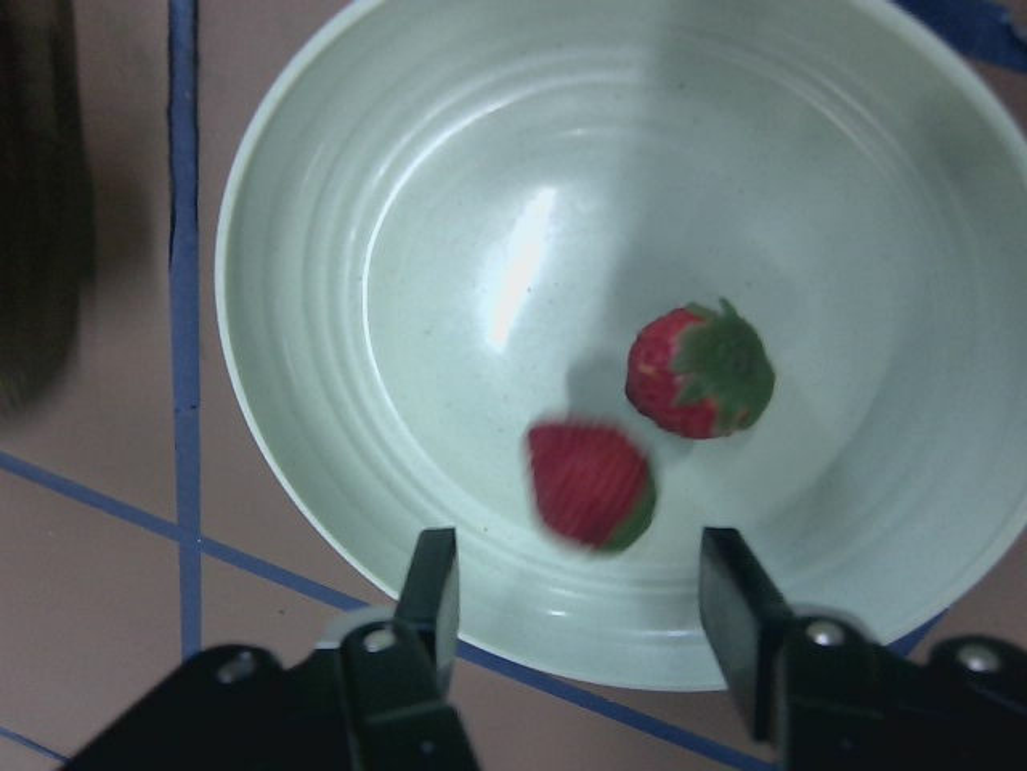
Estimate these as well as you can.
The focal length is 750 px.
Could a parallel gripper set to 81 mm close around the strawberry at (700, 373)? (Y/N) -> Y
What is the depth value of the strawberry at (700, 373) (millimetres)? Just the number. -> 170
